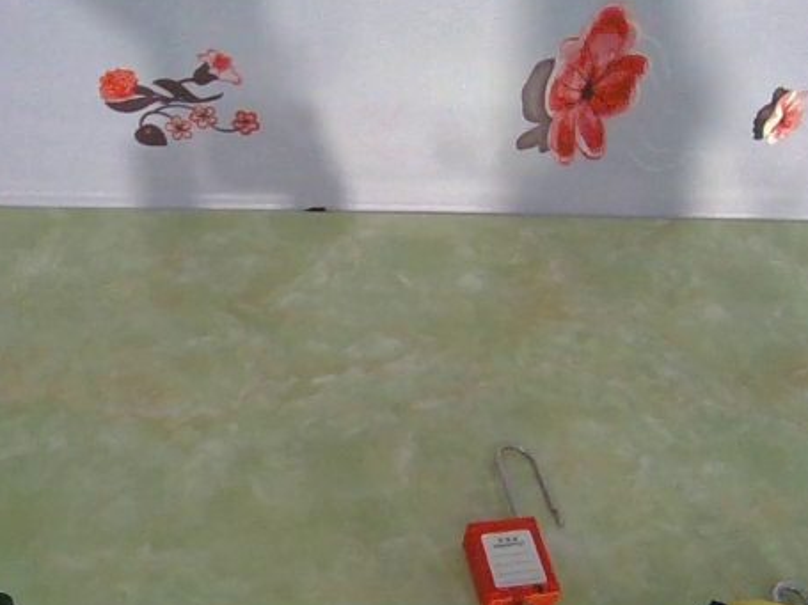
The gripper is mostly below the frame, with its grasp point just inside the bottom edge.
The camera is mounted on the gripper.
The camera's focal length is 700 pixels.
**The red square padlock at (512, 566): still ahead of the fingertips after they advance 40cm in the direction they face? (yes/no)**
No

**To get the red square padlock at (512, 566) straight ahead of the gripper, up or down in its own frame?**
down

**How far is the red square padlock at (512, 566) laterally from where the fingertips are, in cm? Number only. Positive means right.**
+7.8

